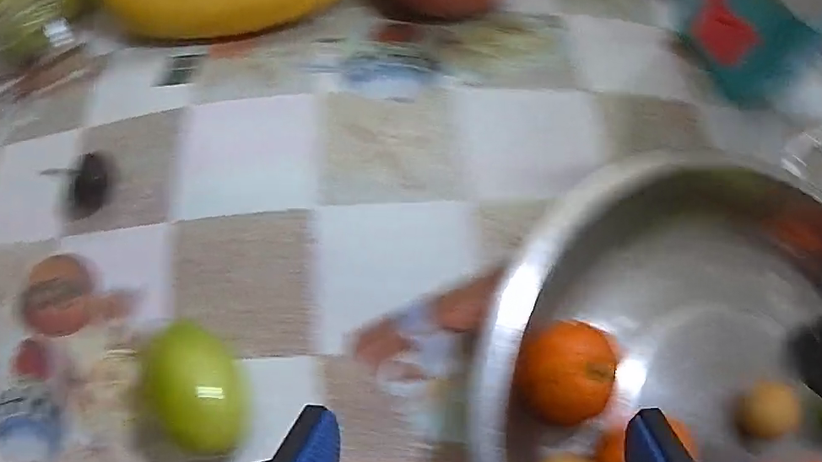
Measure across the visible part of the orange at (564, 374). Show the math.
Actual size ≈ 3.6 cm
Endpoints: (553, 423), (578, 321)
Size in pixels = sqrt((578 - 553)^2 + (423 - 321)^2) = 105 px
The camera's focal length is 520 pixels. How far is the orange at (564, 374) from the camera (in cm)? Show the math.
Distance = focal length * actual size / size in pixels = 520 * 3.6 / 105 = 17.8 cm
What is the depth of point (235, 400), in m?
0.16
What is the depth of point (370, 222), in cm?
20.5
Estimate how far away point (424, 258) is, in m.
0.20
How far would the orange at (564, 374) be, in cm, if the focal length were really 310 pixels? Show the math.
Distance = focal length * actual size / size in pixels = 310 * 3.6 / 105 = 10.6 cm
